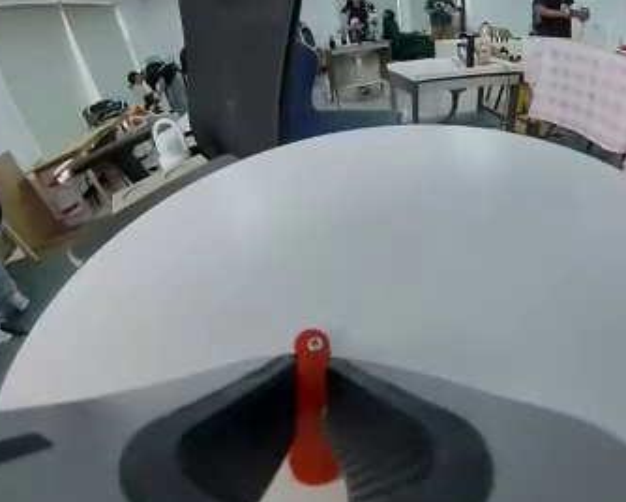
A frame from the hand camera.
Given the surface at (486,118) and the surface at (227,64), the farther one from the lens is the surface at (486,118).
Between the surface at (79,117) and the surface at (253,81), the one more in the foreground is the surface at (253,81).
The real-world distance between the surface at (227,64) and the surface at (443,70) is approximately 1197 millimeters.
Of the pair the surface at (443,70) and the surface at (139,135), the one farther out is the surface at (443,70).
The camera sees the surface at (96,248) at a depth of 246 millimeters.
